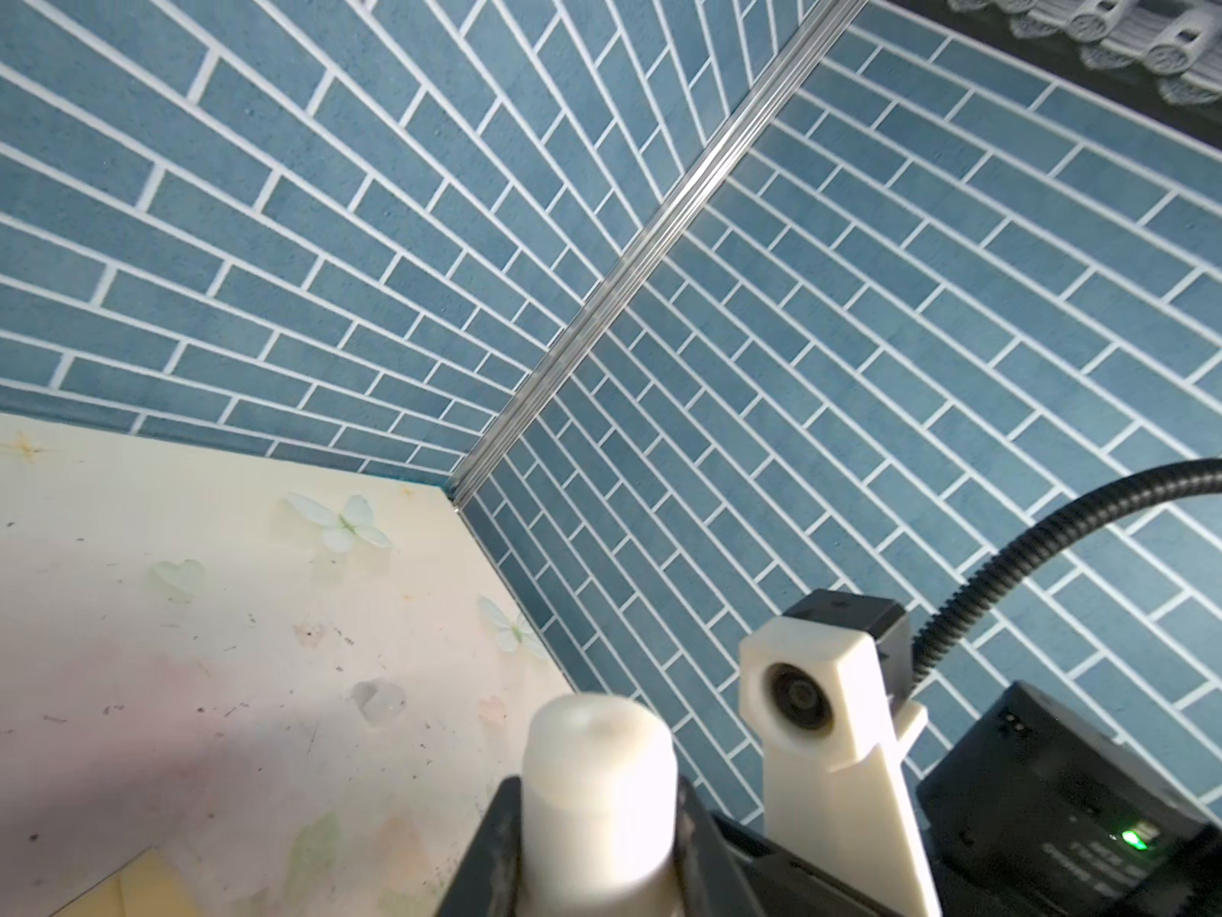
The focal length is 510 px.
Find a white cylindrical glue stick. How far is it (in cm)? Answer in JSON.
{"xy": [598, 775], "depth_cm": 6.9}
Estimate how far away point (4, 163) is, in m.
0.322
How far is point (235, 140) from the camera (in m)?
0.382
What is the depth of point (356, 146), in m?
0.433
